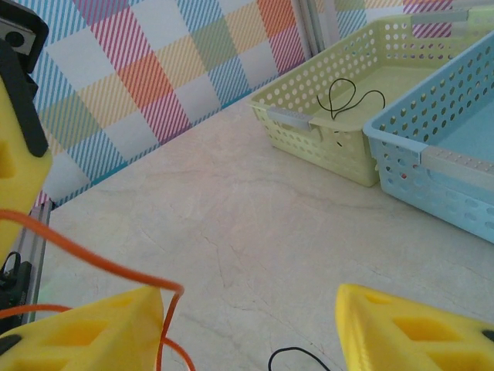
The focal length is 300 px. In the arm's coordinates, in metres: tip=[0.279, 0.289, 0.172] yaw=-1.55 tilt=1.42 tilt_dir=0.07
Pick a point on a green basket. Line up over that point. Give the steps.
Green basket: pixel (309, 127)
Going straight down, the gripper lands: below the picture
Offset right in the picture ≈ 0.046 m
Offset up in the picture ≈ 0.250 m
Picture right, in the arm's axes = (cos(yaw), sin(yaw)) = (cos(-1.55), sin(-1.55)) = (0.021, -1.000)
Picture up, in the arm's axes = (-sin(yaw), cos(yaw)) = (1.000, 0.021)
Move = offset right × picture right + offset up × picture up = 0.046 × (0.021, -1.000) + 0.250 × (1.000, 0.021) = (0.251, -0.041) m
Target = tip + move = (0.279, 0.289) + (0.251, -0.041) = (0.530, 0.248) m
Length of the move = √(0.251² + (-0.041)²) = 0.254 m
Lined up before the move (within 0.02 m)? 0.254 ≥ 0.02, so no
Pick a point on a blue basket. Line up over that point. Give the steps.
Blue basket: pixel (455, 162)
Going straight down, the gripper lands: below the picture
Offset right in the picture ≈ 0.126 m
Offset up in the picture ≈ 0.120 m
Picture right, in the arm's axes = (cos(yaw), sin(yaw)) = (cos(-1.55), sin(-1.55)) = (0.021, -1.000)
Picture up, in the arm's axes = (-sin(yaw), cos(yaw)) = (1.000, 0.021)
Move = offset right × picture right + offset up × picture up = 0.126 × (0.021, -1.000) + 0.120 × (1.000, 0.021) = (0.123, -0.123) m
Target = tip + move = (0.279, 0.289) + (0.123, -0.123) = (0.402, 0.166) m
Length of the move = √(0.123² + (-0.123)²) = 0.174 m
Lined up before the move (within 0.02 m)? 0.174 ≥ 0.02, so no
